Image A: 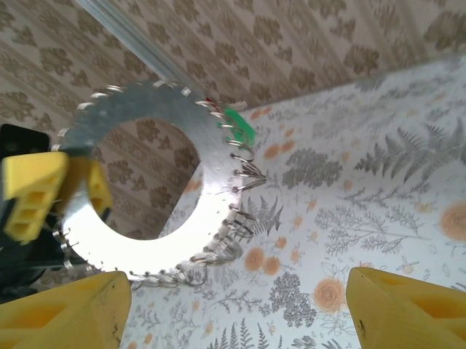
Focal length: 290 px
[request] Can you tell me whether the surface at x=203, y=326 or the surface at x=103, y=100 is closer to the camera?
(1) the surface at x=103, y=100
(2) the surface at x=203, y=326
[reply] 1
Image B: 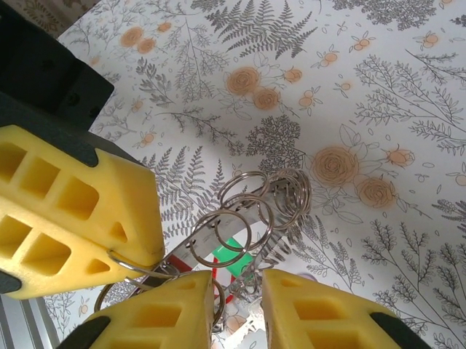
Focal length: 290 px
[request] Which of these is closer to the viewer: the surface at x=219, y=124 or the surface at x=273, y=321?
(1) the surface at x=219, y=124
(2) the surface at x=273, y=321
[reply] 2
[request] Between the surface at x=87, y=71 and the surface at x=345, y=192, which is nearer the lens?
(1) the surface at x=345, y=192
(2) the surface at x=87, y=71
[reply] 2
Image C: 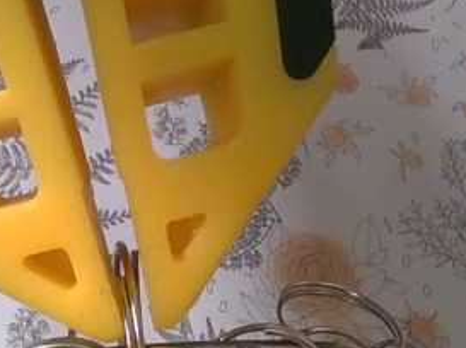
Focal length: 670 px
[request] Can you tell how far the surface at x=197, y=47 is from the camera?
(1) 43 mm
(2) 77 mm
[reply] 2
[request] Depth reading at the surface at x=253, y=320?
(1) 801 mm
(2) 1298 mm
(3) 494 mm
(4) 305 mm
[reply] 4
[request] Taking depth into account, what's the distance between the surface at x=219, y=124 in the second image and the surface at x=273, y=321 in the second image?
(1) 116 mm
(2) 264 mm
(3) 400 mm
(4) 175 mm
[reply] 2
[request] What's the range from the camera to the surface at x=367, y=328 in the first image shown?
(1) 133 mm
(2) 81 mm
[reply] 2
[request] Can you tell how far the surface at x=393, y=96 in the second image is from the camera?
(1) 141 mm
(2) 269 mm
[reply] 2
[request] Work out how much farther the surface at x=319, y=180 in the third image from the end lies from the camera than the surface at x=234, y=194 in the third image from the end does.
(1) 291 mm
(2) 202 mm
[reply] 1
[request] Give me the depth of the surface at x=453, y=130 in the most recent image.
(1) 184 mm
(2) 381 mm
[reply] 2
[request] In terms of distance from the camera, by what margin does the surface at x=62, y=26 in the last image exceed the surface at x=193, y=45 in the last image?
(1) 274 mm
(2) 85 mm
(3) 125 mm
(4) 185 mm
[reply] 1
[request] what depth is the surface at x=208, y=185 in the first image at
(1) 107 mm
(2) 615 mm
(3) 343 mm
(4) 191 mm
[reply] 4
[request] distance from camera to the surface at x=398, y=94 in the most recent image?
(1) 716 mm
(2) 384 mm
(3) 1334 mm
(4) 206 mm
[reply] 2
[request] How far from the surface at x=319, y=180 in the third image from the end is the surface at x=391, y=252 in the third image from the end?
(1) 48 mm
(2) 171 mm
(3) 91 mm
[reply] 2
